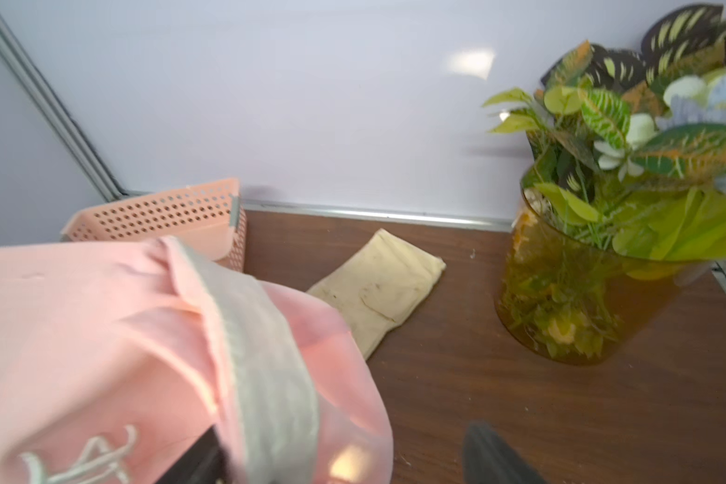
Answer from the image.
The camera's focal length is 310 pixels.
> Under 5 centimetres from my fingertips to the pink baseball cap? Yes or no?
no
